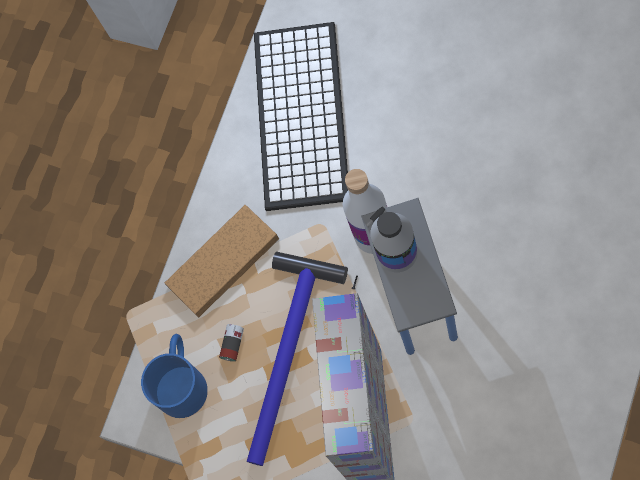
**How far do you reckon the bottle at 394,242 is from the battery at 231,342?**
0.37 m

**How far back from the lens is the battery at 231,342?**
1.87 m

**Which sits in front relative to the camera, the bottle at 394,242 or the point at 278,115?**
The bottle at 394,242

